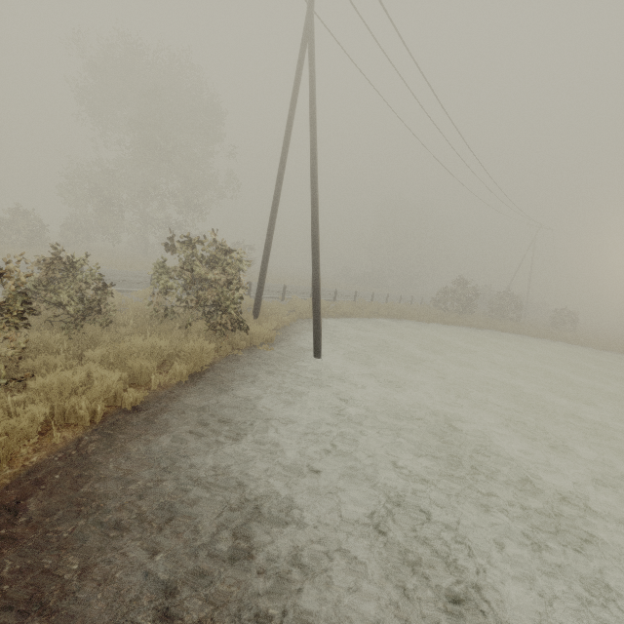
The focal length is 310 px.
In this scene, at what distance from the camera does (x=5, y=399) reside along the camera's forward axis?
4.37m

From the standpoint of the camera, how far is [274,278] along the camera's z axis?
34.2 meters

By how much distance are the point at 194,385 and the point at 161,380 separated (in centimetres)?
65

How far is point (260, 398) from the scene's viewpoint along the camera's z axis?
647cm

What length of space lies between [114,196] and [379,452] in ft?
97.2

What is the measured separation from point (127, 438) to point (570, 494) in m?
7.16

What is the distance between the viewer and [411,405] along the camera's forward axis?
7.72m

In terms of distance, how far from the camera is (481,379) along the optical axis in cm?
1113

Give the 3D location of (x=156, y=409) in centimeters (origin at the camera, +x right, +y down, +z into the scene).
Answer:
(-265, 165, 532)

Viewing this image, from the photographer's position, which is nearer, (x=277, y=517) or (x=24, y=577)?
(x=24, y=577)

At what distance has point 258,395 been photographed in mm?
6586

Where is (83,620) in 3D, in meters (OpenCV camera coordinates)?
(-1.72, 2.32, 2.35)

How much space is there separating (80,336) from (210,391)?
10.5ft

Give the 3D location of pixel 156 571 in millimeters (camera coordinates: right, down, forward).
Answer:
(-1391, 2324, 2791)

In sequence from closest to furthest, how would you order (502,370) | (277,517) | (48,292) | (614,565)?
(277,517), (614,565), (48,292), (502,370)

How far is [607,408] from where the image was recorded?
1055cm

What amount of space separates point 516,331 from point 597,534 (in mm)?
25095

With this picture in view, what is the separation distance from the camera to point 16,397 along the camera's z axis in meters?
4.39

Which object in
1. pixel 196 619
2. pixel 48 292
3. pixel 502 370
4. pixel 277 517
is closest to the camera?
pixel 196 619

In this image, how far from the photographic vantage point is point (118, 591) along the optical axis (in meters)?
2.58

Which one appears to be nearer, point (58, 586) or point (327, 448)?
point (58, 586)

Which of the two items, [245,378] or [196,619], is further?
[245,378]

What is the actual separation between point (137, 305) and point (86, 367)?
192 inches
